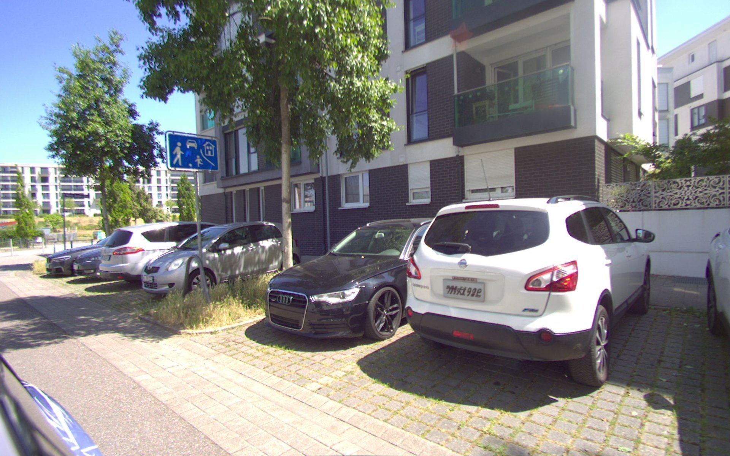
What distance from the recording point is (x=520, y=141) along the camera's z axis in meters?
9.59

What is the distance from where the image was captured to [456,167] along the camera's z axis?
428 inches

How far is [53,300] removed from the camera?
884cm

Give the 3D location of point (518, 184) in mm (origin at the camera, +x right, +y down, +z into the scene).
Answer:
(4060, -1063, 9685)

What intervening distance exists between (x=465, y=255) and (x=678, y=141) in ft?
26.3

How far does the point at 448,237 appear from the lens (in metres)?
3.51

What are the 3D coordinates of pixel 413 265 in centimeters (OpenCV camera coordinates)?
(54, 37, 380)

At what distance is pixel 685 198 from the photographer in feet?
25.8

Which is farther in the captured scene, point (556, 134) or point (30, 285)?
point (30, 285)

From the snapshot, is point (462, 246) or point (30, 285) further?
point (30, 285)

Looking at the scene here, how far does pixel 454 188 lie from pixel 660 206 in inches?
184

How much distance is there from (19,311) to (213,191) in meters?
13.6

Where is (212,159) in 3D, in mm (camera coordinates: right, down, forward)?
(-2787, -1240, 7191)

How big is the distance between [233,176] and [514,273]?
57.8ft

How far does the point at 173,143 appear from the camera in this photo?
6.71 metres

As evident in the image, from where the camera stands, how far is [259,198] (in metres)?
17.8

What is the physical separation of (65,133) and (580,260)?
18.2 meters

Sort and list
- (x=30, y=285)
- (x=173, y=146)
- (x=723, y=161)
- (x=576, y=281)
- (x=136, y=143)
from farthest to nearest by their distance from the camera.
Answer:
(x=136, y=143)
(x=30, y=285)
(x=723, y=161)
(x=173, y=146)
(x=576, y=281)

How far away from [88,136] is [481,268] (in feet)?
54.5

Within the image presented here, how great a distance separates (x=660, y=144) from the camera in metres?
8.07

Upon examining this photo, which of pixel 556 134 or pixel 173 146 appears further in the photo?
pixel 556 134

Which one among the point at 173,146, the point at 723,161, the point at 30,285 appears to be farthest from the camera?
the point at 30,285

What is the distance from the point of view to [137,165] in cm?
1632
